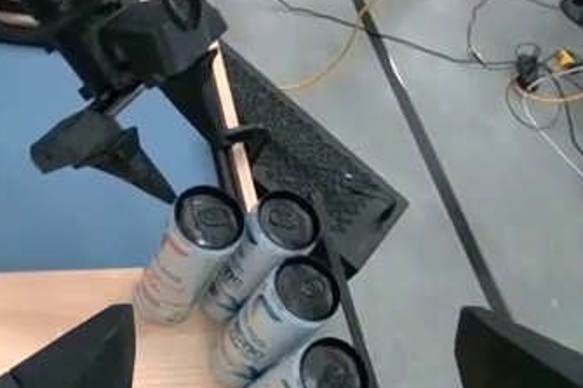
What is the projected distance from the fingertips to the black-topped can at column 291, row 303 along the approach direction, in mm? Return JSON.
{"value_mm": 270}

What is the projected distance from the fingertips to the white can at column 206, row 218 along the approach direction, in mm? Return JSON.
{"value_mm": 303}

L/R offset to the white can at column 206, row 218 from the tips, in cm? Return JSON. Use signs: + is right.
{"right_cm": -4.4}

